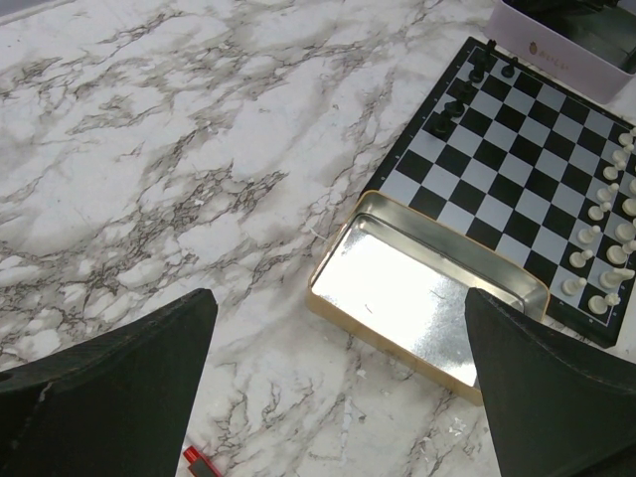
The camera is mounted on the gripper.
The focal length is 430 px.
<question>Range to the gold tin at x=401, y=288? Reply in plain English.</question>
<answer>The gold tin at x=401, y=288 is at a depth of 40.3 cm.</answer>
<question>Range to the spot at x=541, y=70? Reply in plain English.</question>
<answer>The spot at x=541, y=70 is at a depth of 53.7 cm.</answer>
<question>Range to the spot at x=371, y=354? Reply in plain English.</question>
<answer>The spot at x=371, y=354 is at a depth of 38.1 cm.</answer>
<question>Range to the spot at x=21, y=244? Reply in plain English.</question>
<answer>The spot at x=21, y=244 is at a depth of 40.4 cm.</answer>
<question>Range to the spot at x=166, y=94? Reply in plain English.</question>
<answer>The spot at x=166, y=94 is at a depth of 48.0 cm.</answer>
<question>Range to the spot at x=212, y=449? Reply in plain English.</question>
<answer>The spot at x=212, y=449 is at a depth of 34.5 cm.</answer>
